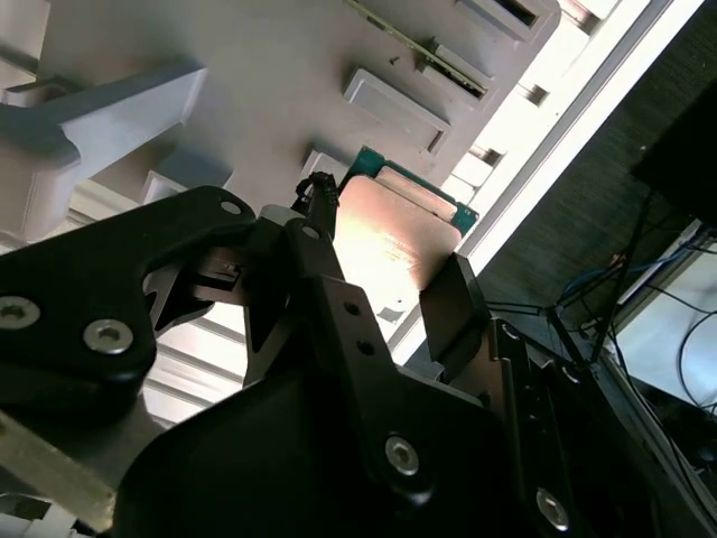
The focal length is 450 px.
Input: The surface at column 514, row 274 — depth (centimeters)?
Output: 126.9 centimeters
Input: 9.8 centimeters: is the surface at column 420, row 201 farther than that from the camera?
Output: Yes
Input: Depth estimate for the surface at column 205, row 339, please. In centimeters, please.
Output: 32.8 centimeters
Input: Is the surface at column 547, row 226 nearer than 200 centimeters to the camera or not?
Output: Yes
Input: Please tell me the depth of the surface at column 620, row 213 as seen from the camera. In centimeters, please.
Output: 116.6 centimeters
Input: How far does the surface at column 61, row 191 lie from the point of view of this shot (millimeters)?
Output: 120 millimeters
